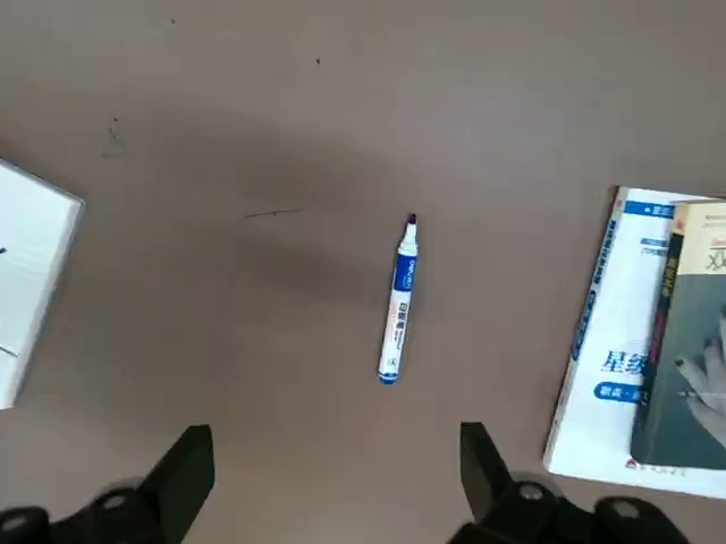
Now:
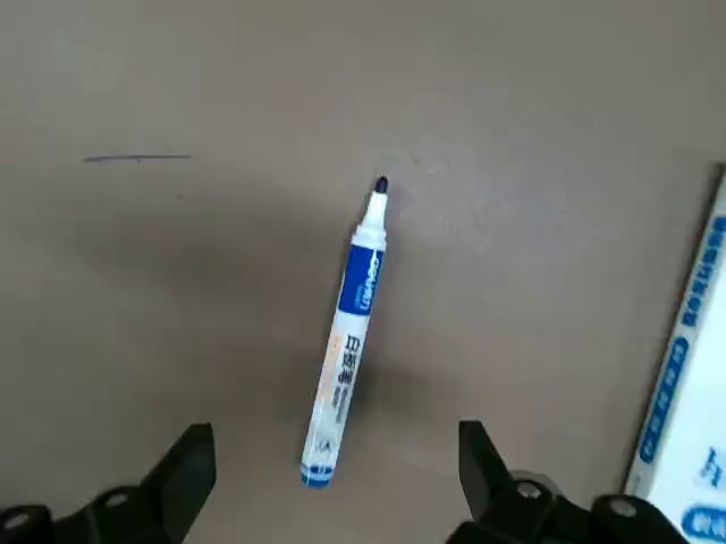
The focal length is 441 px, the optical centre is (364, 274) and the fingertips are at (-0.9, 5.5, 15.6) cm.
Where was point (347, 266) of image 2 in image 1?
[397, 265]
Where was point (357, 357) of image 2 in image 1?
[406, 314]
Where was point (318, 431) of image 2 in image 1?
[387, 354]
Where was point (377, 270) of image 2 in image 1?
[414, 266]
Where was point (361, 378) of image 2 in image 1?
[409, 323]
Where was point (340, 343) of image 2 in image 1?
[396, 307]
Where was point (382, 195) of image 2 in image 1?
[413, 225]
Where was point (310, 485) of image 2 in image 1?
[383, 383]
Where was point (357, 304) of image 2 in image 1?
[404, 286]
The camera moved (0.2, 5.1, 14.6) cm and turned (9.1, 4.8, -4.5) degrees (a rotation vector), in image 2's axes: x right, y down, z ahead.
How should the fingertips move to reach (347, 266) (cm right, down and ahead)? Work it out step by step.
Same point in image 1: (397, 265)
Lens distortion: small
Corrected for the turn = (397, 265) rotated by (-9.1, -4.8, 4.5) degrees = (358, 337)
Disparity in y = 337 - 266 = 71 px
Pixels from centre = 337 - 274 = 63 px
Depth = (focal length · move down - pixels from centre · move ahead) / disparity = (441 · 5.1 - 63 · 14.6) / 71 = (2249.1 - 919.8) / 71 = 1329.3 / 71 = 18.7 cm
Right of the camera = (x - centre x) · depth / focal length = (347 - 364) · 18.7 / 441 = -0.7 cm
Down from the camera = (y - centre y) · depth / focal length = (266 - 274) · 18.7 / 441 = -0.3 cm
Offset = (right, down, depth) - fingertips = (-0.7, -0.3, 18.7) - (-0.9, 5.5, 15.6) = (0.2, -5.8, 3.1) cm
Between the fingers? no
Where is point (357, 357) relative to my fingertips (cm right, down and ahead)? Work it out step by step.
Same point in image 1: (406, 314)
Lens distortion: small
Corrected for the turn = (406, 314) rotated by (-9.1, -4.8, 4.5) degrees = (363, 388)
Disparity in y = 388 - 357 = 31 px
Pixels from centre = 388 - 274 = 114 px
Depth = (focal length · move down - pixels from centre · move ahead) / disparity = (441 · 5.1 - 114 · 14.6) / 31 = (2249.1 - 1664.4) / 31 = 584.7 / 31 = 18.9 cm
Right of the camera = (x - centre x) · depth / focal length = (357 - 364) · 18.9 / 441 = -0.3 cm
Down from the camera = (y - centre y) · depth / focal length = (357 - 274) · 18.9 / 441 = 3.6 cm
Offset = (right, down, depth) - fingertips = (-0.3, 3.6, 18.9) - (-0.9, 5.5, 15.6) = (0.6, -1.9, 3.3) cm
Between the fingers? no
